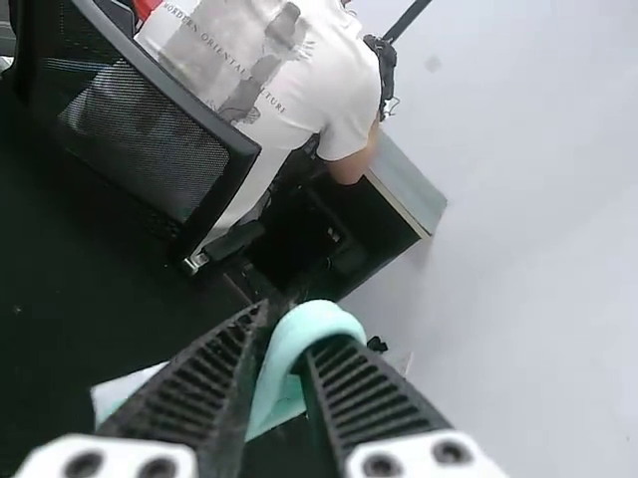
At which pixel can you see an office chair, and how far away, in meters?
[140,150], 0.657 meters

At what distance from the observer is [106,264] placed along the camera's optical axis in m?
0.526

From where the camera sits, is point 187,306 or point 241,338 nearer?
point 241,338

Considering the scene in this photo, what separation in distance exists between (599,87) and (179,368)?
74.30 inches

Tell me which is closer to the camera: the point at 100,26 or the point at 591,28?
the point at 100,26

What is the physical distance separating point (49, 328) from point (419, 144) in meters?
1.726

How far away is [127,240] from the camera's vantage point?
22.47 inches

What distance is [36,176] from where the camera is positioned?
1.780ft

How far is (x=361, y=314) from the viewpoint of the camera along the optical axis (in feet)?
6.577

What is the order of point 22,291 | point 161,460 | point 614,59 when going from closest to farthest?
point 161,460, point 22,291, point 614,59

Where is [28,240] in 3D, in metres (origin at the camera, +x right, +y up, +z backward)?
(-0.301, -0.007, -0.481)

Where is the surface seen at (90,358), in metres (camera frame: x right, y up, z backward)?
(-0.216, -0.122, -0.442)

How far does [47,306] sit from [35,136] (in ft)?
0.841

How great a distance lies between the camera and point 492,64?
5.815 feet

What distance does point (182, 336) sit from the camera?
0.532 m

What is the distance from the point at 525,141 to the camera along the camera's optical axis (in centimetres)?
171.5

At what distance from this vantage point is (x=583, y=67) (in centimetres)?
161.4

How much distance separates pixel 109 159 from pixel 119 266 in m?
0.220
